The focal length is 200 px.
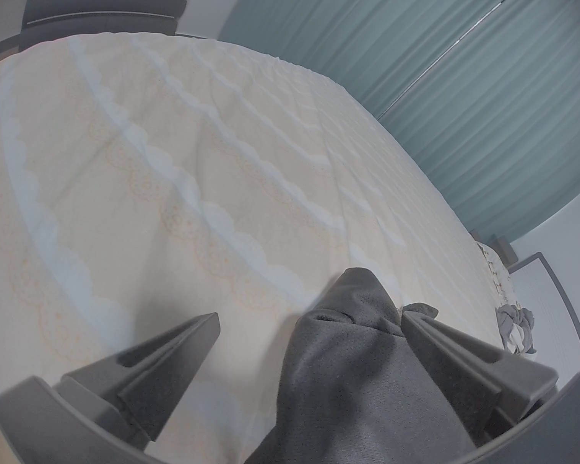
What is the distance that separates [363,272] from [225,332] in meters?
0.10

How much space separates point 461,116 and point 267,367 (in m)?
1.73

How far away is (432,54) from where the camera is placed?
0.81 m

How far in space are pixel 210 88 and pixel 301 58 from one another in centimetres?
158.9

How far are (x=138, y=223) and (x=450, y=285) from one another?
448mm

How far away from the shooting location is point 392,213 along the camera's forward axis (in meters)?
0.28

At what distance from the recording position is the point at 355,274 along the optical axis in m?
0.13

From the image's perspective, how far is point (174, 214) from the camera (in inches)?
3.84

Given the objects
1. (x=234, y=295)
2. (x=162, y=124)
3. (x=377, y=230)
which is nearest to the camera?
(x=234, y=295)

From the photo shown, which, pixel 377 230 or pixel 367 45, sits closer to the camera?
pixel 377 230

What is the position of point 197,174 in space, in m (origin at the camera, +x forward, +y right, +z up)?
(0.117, -0.059, 0.035)

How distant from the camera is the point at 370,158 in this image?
1.258 feet

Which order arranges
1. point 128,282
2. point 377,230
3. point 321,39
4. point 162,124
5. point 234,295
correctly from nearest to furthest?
1. point 128,282
2. point 234,295
3. point 162,124
4. point 377,230
5. point 321,39

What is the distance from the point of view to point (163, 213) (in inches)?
3.72

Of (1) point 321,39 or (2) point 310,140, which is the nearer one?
(2) point 310,140

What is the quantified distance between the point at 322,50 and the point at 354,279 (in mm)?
1702

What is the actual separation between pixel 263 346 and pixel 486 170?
1868 mm

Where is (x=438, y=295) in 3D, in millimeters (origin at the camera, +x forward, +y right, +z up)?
(244, 220, -100)

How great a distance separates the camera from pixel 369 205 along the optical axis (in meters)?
0.24

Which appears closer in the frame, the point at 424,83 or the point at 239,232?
the point at 239,232

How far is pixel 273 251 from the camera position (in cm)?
12.2

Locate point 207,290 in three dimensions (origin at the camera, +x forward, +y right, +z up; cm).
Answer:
(9.0, -3.9, -2.8)

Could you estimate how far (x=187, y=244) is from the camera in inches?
3.74
